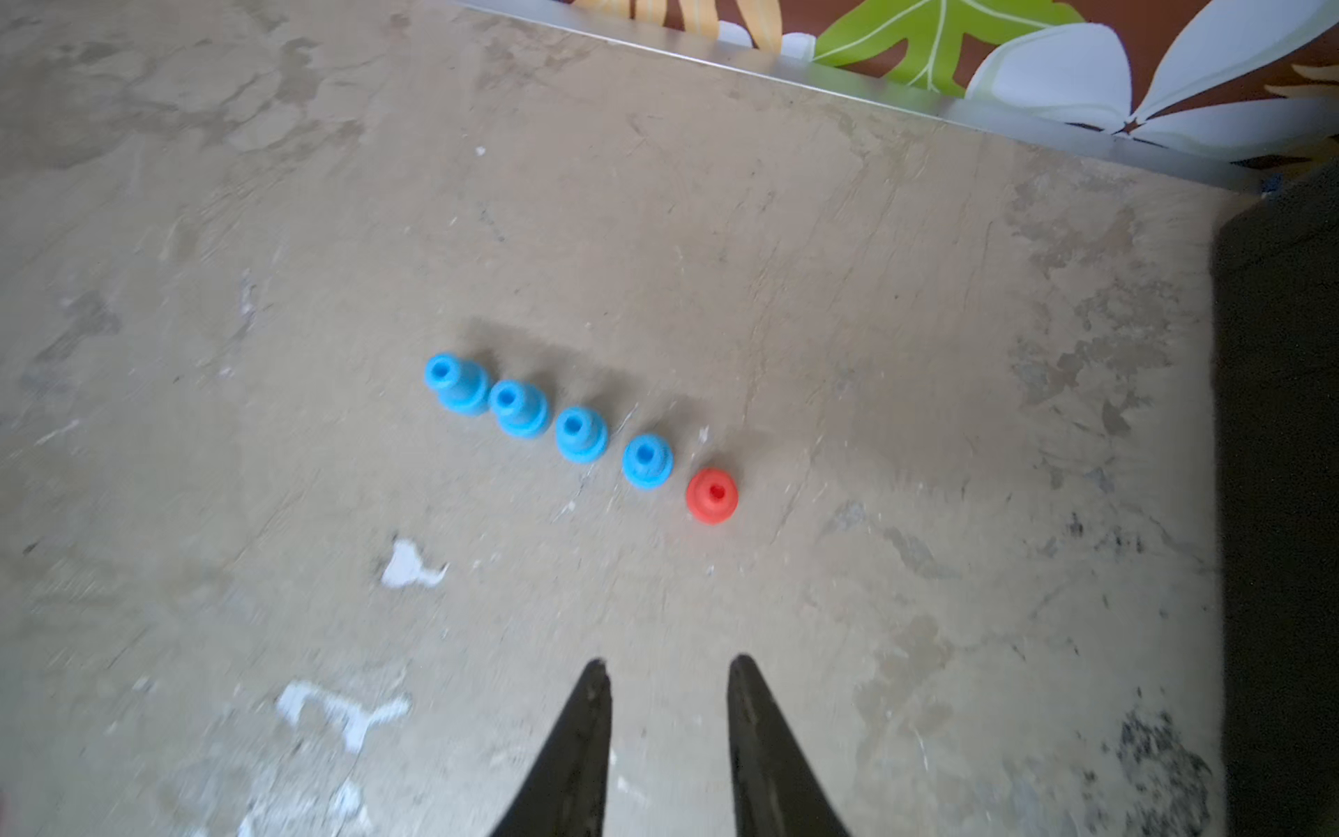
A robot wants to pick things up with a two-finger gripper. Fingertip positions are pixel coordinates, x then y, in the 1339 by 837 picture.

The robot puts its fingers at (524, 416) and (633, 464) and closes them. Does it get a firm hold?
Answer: No

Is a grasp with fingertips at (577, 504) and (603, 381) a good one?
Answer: Yes

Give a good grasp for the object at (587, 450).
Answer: [[585, 481], [588, 400]]

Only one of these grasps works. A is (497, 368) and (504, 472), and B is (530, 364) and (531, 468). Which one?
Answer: B

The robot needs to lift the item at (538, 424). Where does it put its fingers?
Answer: [[489, 470], [560, 361]]

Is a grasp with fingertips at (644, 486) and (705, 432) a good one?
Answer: No

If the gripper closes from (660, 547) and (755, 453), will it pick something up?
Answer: Yes

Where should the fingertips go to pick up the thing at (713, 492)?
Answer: [[677, 527], [736, 469]]

